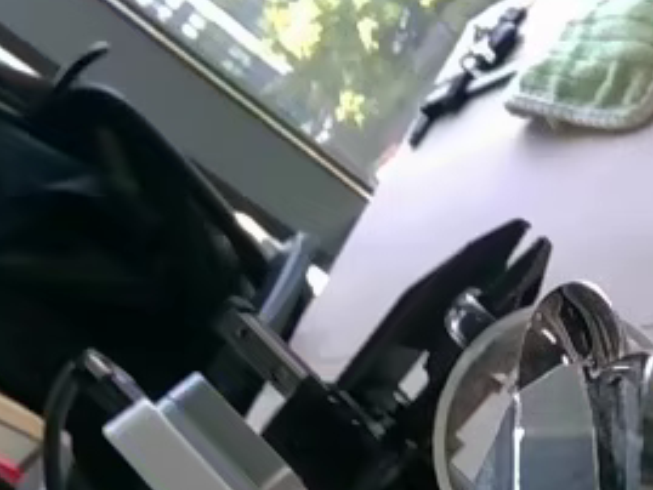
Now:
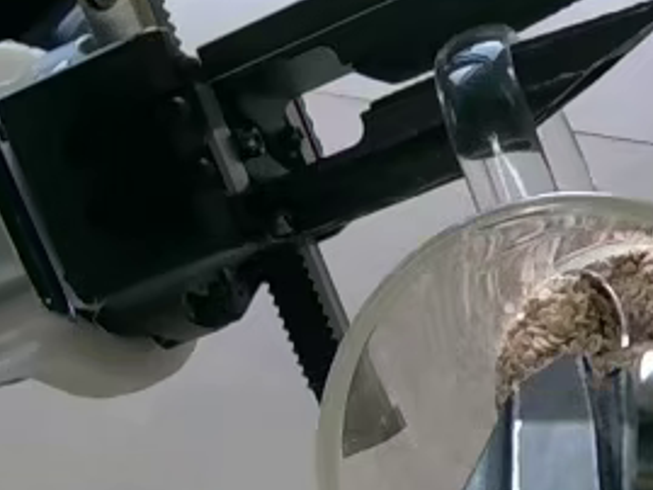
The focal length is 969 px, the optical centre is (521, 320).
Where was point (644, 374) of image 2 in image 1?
on the gripper
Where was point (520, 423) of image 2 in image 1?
on the gripper
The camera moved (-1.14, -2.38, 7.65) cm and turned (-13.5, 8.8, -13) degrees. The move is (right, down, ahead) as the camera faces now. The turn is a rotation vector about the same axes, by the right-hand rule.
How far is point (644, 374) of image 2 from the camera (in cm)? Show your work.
Same point in image 1: it moves with the camera, so can't triangulate
Estimated depth ~ 7.5 cm
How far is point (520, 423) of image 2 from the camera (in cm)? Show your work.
Same point in image 1: it moves with the camera, so can't triangulate
Estimated depth ~ 7.9 cm
